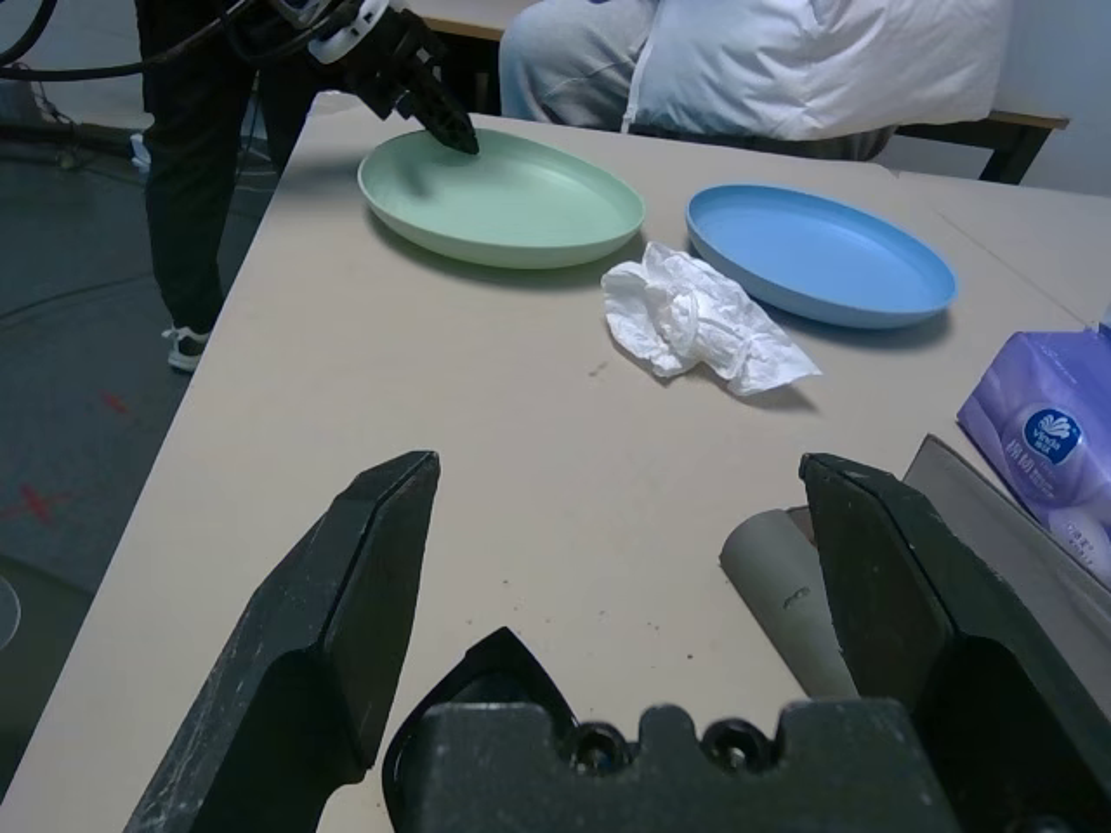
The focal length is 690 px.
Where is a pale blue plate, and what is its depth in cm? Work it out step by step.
Pixel: (811, 255)
Endpoints: (687, 215), (951, 303)
Span in pixels = sqrt((951 - 687)**2 + (303 - 215)**2) = 278 px
Real span ~ 18.4 cm
Depth = focal length * real span / span in pixels = 690 * 18.4 / 278 = 45.7 cm
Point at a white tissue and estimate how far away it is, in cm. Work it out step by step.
Pixel: (677, 313)
Endpoints: (627, 262), (756, 391)
Span in pixels = sqrt((756 - 627)**2 + (391 - 262)**2) = 182 px
Real span ~ 9.5 cm
Depth = focal length * real span / span in pixels = 690 * 9.5 / 182 = 36.0 cm
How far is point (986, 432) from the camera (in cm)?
34.2
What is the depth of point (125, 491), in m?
1.039
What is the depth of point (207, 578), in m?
0.218
